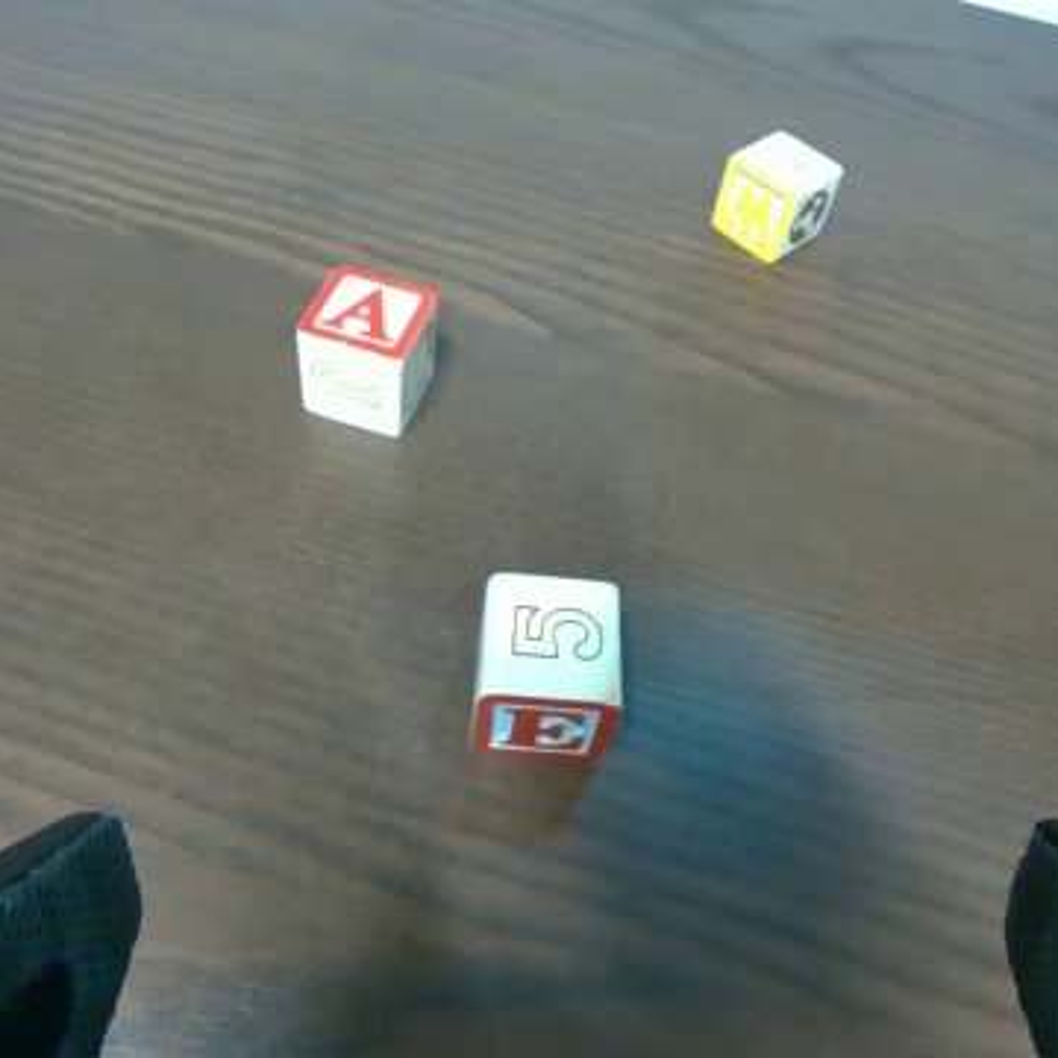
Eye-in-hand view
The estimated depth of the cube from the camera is 248 millimetres.
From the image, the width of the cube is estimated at 39 millimetres.
